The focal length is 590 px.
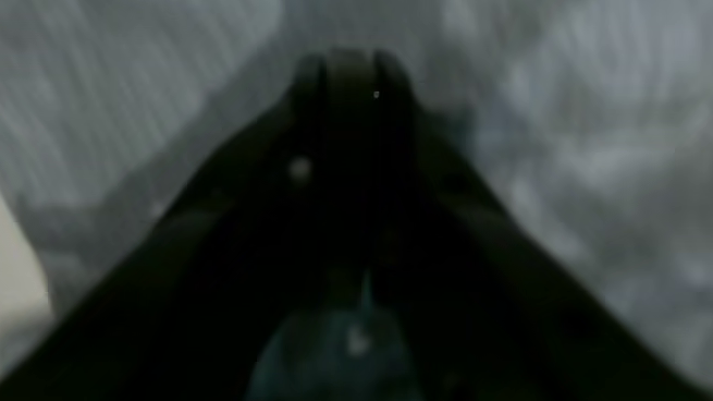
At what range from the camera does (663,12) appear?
13.3cm

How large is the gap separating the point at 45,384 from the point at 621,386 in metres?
0.054

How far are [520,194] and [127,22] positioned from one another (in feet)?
0.379

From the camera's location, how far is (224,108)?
6.25 inches

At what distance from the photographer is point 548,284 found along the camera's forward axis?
0.070 meters

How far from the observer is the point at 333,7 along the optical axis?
14.9cm

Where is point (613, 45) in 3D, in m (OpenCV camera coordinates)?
(0.060, -0.037, 0.137)

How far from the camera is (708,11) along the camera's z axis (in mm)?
130

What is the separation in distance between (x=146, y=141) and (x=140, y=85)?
16 millimetres

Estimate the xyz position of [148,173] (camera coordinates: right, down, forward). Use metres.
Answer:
(-0.059, -0.008, 0.167)

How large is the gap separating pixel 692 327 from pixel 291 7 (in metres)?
0.126

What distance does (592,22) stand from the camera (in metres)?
0.137

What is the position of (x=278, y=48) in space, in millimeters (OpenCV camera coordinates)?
(-21, -40, 153)

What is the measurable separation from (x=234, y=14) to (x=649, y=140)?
10.8 cm

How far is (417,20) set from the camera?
0.146 m

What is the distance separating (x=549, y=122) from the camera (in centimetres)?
14.4

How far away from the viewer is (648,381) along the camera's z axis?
0.059 m
